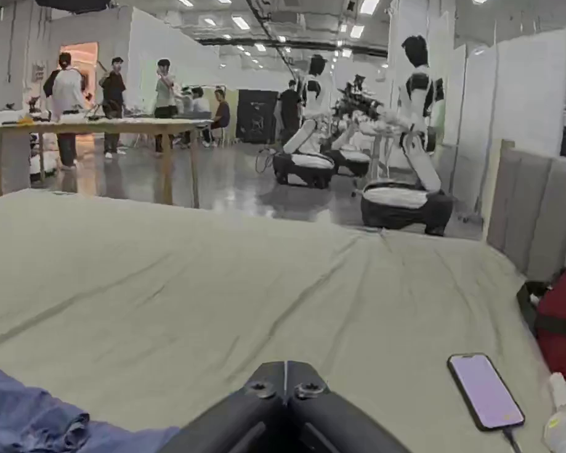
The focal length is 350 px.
**Question:** How far away does the spot at pixel (545, 278) sit from the point where this was shot?
a. 702 millimeters b. 366 millimeters
**Answer:** a. 702 millimeters

**Question:** Quick one: the spot at pixel (499, 185) or the spot at pixel (80, 177), which is farther out from the camera?
a. the spot at pixel (499, 185) b. the spot at pixel (80, 177)
**Answer:** b. the spot at pixel (80, 177)

**Question:** From the camera, how far is the spot at pixel (324, 410)?
a. 40 millimeters b. 19 millimeters c. 84 millimeters d. 178 millimeters
**Answer:** c. 84 millimeters

**Question:** please estimate depth for the spot at pixel (28, 432)
a. 290 millimeters b. 485 millimeters
**Answer:** a. 290 millimeters

